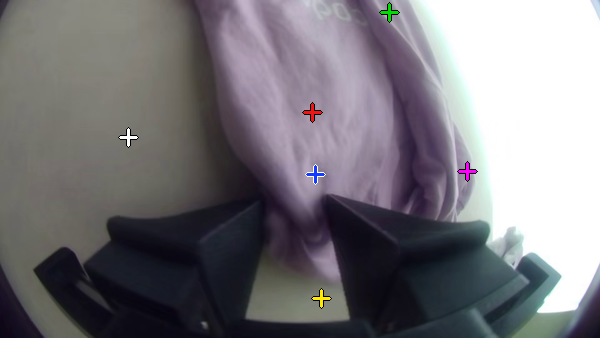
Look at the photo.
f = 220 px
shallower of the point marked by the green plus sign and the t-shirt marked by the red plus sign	The t-shirt marked by the red plus sign
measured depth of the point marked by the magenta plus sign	17.1 centimeters
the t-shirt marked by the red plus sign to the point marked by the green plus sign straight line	13.7 centimeters
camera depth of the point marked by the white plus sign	8.4 centimeters
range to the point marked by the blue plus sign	11.7 centimeters
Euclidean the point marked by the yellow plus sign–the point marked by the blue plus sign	8.8 centimeters
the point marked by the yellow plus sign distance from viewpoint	11.7 centimeters
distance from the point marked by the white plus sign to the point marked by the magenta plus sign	27.5 centimeters
